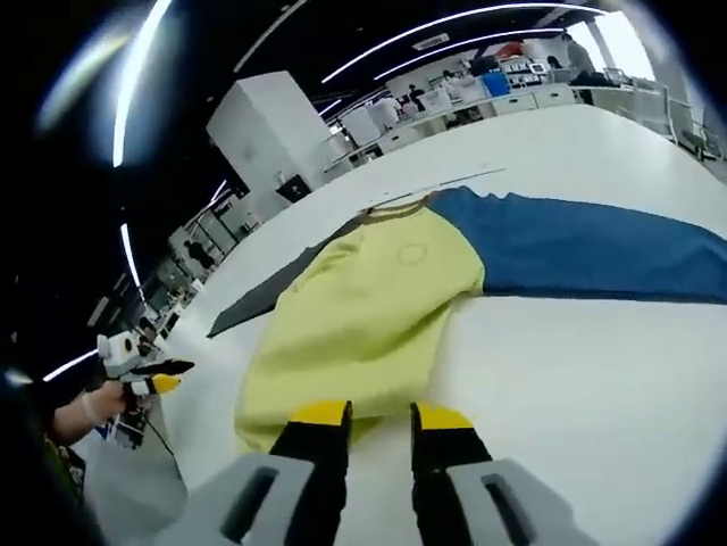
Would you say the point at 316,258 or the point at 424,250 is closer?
the point at 424,250

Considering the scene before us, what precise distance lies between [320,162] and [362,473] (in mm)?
3088

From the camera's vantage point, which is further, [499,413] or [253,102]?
[253,102]

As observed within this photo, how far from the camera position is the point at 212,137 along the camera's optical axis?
231.7cm

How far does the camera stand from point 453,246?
214 mm

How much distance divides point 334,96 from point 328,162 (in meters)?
4.028

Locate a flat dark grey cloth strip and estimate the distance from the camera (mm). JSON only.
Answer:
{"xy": [267, 294], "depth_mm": 410}

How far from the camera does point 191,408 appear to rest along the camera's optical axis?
26.9 centimetres

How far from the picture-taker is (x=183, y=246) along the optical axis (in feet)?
14.563

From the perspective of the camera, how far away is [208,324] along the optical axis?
0.533m

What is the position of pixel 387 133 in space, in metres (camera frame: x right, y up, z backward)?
(0.110, 1.492, -1.952)

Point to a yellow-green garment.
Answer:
[364, 307]

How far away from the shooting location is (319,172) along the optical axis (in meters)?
2.578

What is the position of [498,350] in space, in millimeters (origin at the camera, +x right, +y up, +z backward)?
(74, -38, -128)

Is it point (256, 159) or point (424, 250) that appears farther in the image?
point (256, 159)

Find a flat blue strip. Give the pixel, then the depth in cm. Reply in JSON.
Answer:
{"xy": [579, 248], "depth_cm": 13.5}

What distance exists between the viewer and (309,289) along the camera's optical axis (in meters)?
0.296

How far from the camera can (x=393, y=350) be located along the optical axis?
0.544ft

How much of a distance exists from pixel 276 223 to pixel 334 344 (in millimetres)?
1103

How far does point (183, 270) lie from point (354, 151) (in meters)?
5.198
